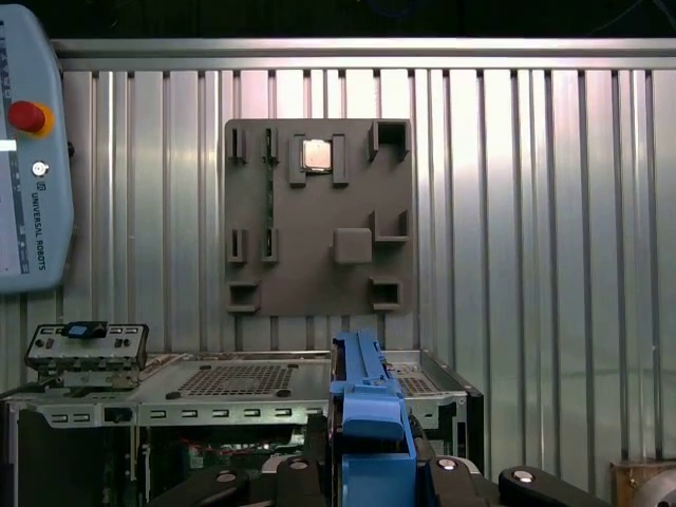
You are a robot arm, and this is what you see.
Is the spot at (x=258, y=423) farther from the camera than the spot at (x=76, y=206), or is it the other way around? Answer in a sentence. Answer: Between the spot at (x=76, y=206) and the spot at (x=258, y=423), the one that lies farther from the camera is the spot at (x=76, y=206).
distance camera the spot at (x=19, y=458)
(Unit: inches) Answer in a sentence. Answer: Along the camera's viewing axis, the spot at (x=19, y=458) is 12 inches out.
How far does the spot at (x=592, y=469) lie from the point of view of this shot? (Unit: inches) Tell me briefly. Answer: The spot at (x=592, y=469) is at a depth of 19 inches.
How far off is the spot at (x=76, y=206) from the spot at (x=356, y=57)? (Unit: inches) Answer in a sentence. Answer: The estimated distance from the spot at (x=76, y=206) to the spot at (x=356, y=57) is 14 inches.
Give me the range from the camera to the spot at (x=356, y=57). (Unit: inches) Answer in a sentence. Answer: The range from the camera to the spot at (x=356, y=57) is 19 inches.
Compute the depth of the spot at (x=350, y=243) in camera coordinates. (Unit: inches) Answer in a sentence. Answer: The camera sees the spot at (x=350, y=243) at a depth of 13 inches.
